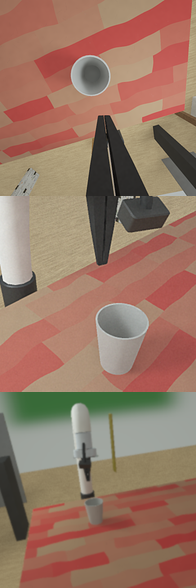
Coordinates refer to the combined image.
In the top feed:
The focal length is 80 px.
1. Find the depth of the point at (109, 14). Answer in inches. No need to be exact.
8 inches
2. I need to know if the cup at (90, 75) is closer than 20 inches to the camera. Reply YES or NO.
YES
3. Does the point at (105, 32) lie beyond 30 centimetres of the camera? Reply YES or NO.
NO
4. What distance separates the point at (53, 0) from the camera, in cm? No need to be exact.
20 centimetres
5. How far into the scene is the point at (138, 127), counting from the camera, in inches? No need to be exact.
59 inches
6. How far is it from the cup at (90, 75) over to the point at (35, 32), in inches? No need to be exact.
8 inches
